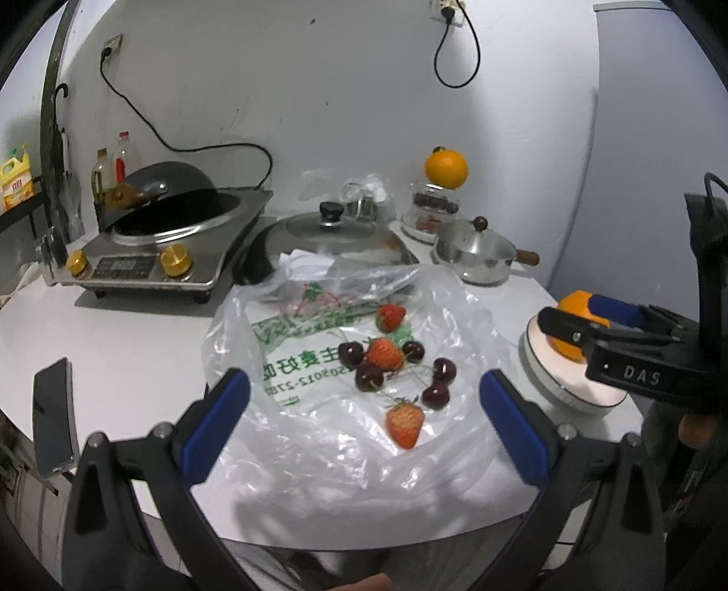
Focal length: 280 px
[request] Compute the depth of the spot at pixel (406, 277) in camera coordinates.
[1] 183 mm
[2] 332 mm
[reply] 2
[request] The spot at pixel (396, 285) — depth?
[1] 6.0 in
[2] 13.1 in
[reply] 2
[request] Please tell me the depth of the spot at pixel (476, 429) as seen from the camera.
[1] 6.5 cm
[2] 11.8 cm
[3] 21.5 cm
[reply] 3
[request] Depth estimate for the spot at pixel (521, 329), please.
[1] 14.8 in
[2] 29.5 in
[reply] 1
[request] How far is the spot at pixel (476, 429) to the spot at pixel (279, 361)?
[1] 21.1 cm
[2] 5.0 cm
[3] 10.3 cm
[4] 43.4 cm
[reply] 1
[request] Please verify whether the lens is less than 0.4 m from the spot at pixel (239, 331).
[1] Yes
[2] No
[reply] 1
